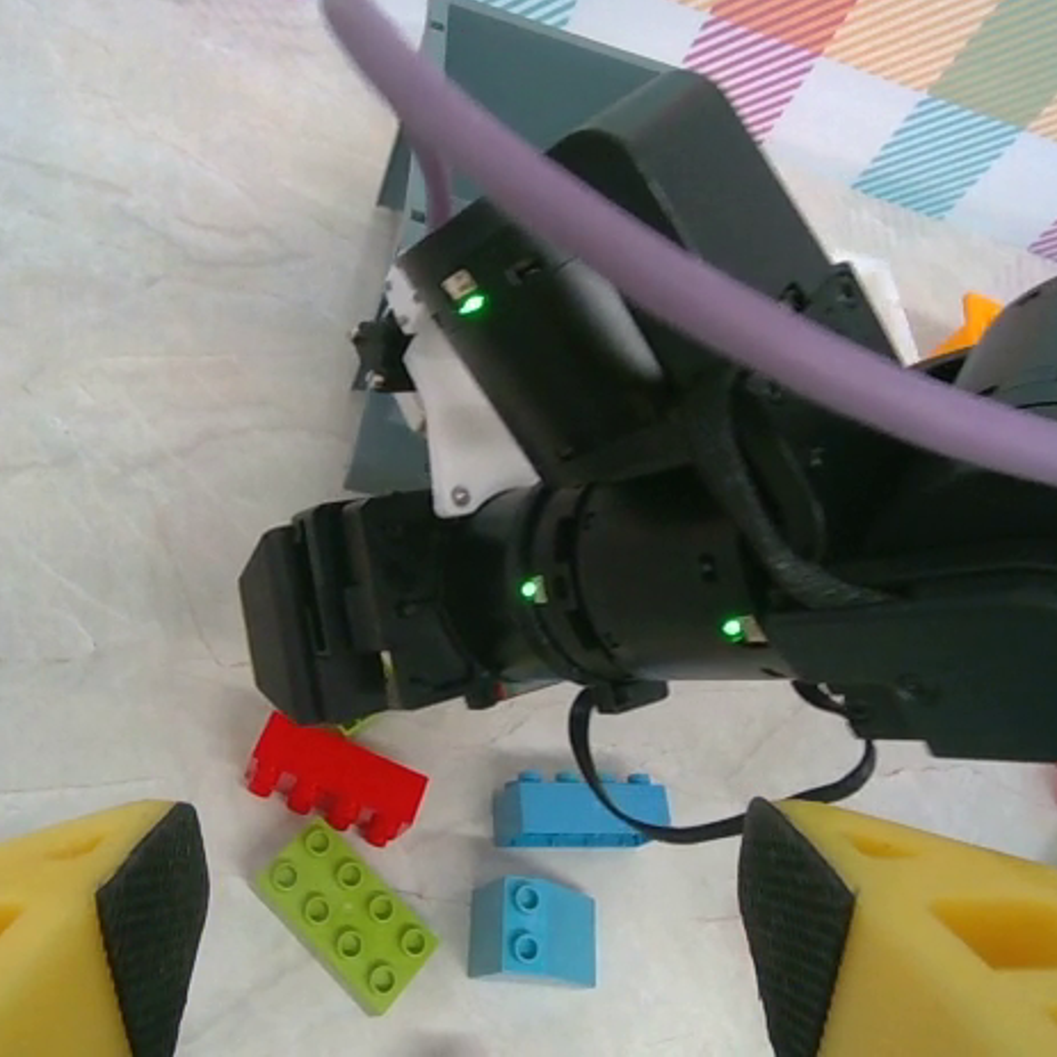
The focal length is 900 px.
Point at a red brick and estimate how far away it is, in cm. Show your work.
Location: (336, 779)
Opposite edges: (256, 746), (416, 813)
Size in the image = √((416 − 256)² + (813 − 746)²) = 173 px
Physical size ≈ 6.3 cm
Distance from the camera = focal length × physical size ÷ size in the image = 900 × 6.3 ÷ 173 = 32.8 cm
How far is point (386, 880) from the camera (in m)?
0.341
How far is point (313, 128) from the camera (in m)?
0.540
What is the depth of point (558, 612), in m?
0.221
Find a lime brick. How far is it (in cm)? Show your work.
Location: (348, 916)
Opposite edges: (282, 847), (410, 983)
Size in the image = √((410 − 282)² + (983 − 847)²) = 187 px
Physical size ≈ 6.4 cm
Distance from the camera = focal length × physical size ÷ size in the image = 900 × 6.4 ÷ 187 = 30.8 cm
